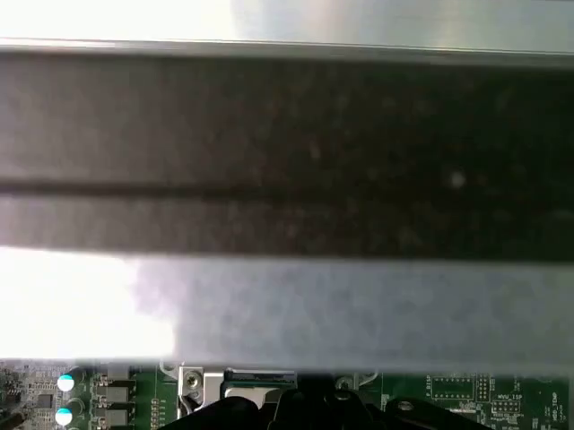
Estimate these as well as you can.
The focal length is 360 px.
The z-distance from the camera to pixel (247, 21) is 8.0 inches.
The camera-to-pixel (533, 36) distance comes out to 7.9 inches.
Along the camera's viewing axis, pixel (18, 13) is 8.0 inches out.
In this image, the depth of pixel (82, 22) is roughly 8.0 inches.
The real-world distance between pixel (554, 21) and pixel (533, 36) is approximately 0.6 inches.
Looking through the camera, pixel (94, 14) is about 8.0 inches away.
